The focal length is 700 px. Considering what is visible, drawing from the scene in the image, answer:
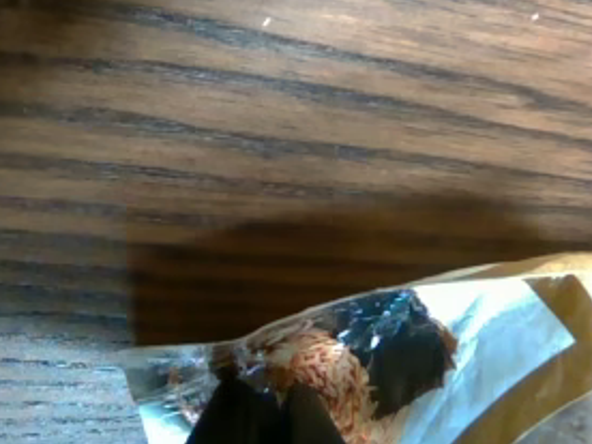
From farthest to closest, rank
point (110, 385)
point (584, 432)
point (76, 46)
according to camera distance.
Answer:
1. point (584, 432)
2. point (110, 385)
3. point (76, 46)

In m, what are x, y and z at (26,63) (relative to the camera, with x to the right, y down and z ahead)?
(-0.028, -0.016, 0.069)

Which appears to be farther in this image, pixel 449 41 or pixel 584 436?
pixel 584 436

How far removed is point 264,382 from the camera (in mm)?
97

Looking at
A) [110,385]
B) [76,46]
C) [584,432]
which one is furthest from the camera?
[584,432]

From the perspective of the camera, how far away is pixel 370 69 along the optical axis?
0.263 ft

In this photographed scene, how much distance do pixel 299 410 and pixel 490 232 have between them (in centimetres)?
3.7

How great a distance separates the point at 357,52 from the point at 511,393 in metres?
0.06

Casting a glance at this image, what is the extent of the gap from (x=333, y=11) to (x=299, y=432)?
0.05 m

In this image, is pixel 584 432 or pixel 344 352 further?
pixel 584 432

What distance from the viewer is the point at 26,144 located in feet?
0.24

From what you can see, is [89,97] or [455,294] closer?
[89,97]

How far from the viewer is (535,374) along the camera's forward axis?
11.0cm

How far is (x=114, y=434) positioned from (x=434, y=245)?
0.173ft

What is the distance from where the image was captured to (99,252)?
0.08 meters

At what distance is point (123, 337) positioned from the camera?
0.301 feet

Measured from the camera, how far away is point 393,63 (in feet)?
0.26

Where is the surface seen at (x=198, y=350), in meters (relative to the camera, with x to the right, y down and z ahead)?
(-0.013, 0.017, 0.096)

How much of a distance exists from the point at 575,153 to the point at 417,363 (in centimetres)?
3.7

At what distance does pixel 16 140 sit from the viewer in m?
0.07

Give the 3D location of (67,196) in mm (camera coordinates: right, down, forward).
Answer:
(-26, -3, 79)

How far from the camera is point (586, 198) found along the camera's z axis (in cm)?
10.0
